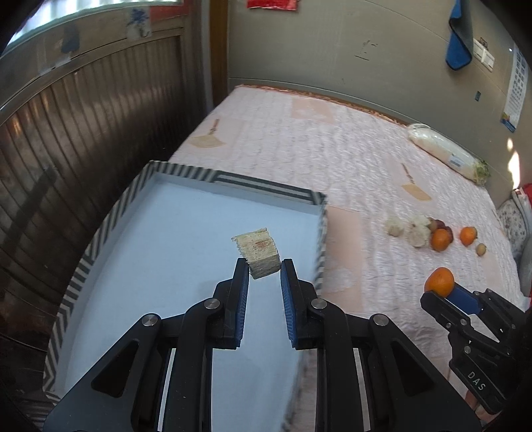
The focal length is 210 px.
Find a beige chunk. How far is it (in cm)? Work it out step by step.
Pixel: (255, 246)
Opposite edges: (248, 232), (271, 274)
Size in pixels = √((271 - 248)² + (274 - 232)²) = 48 px
True size ≈ 2.9 cm
Distance from the camera = focal length × true size / size in pixels = 210 × 2.9 / 48 = 12.7 cm
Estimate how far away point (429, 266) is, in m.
0.20
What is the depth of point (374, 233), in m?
0.23
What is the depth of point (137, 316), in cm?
15.2
